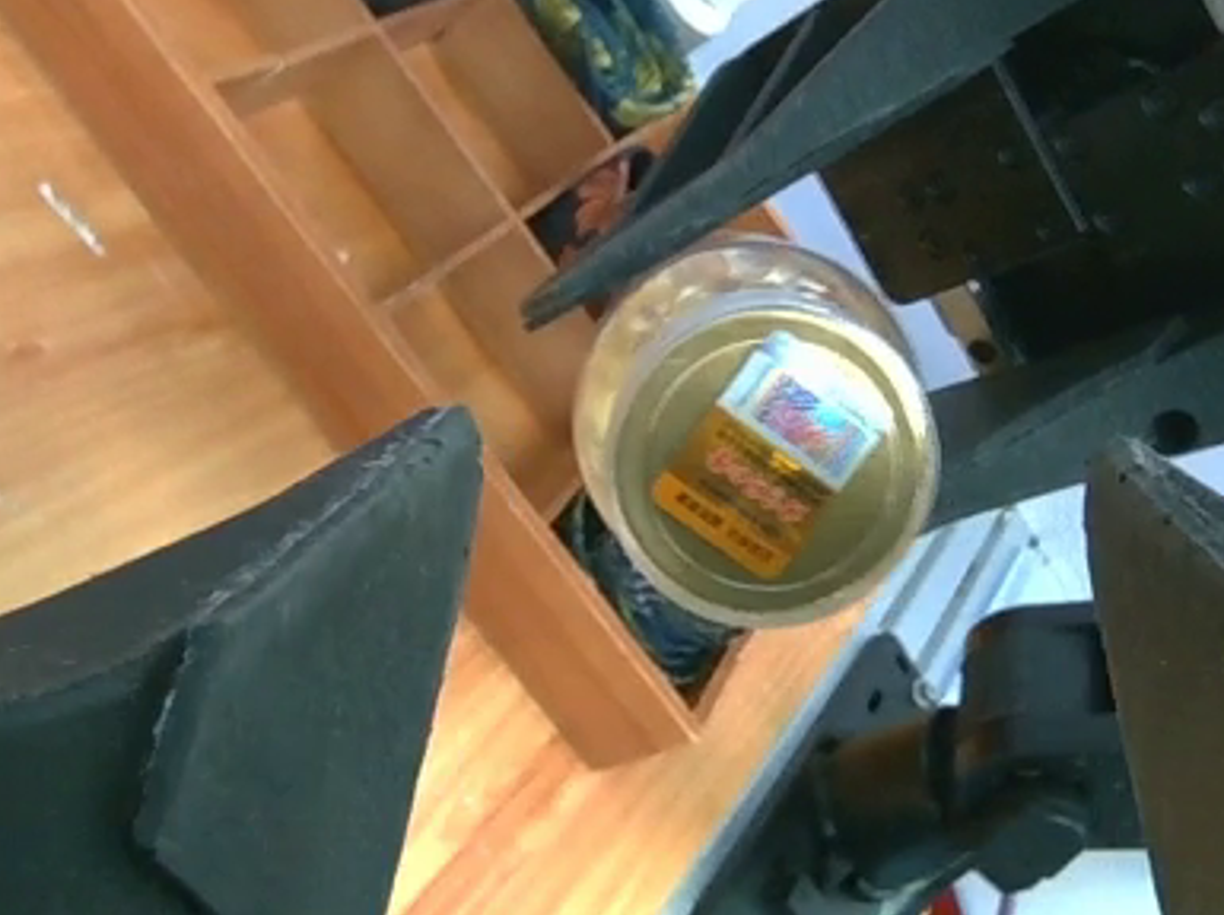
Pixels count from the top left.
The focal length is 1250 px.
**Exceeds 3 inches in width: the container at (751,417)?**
Nope

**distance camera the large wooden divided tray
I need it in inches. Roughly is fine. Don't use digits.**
Eighteen inches

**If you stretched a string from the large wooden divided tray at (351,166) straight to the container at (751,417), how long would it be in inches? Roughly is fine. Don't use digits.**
Fourteen inches

